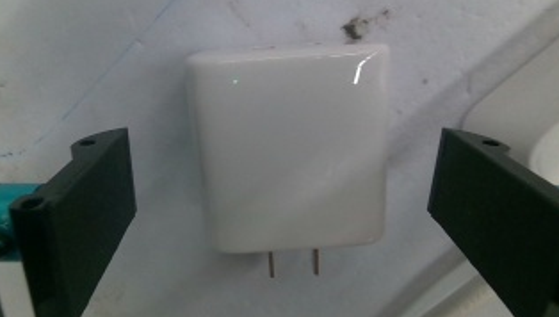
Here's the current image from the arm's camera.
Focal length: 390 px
What's the depth of the small white plug block located at <289, 146> in this frame? (in m) Round it. Format: JSON
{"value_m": 0.09}

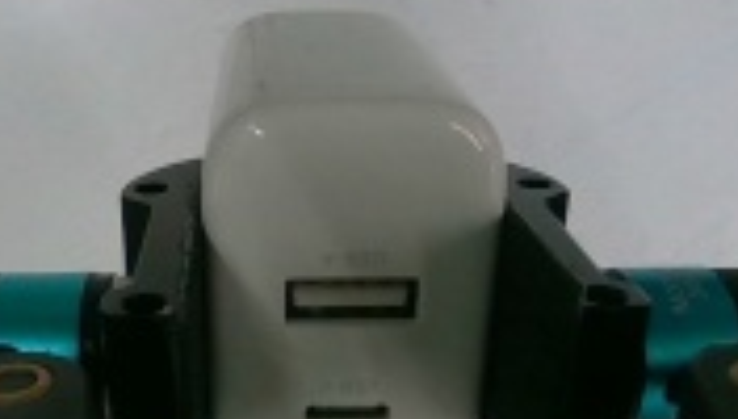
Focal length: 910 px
What's the depth of the white USB charger located at <350, 303> in this frame? (in m) Round it. Format: JSON
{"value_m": 0.10}

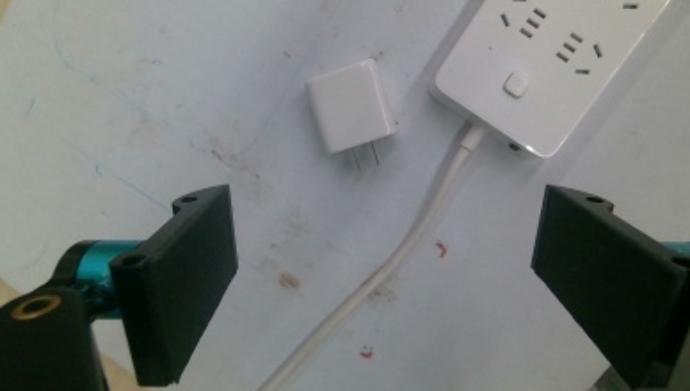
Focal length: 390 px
What's the depth of the adapter located at <351, 105> in this frame? (in m) Round it. Format: JSON
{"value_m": 0.24}

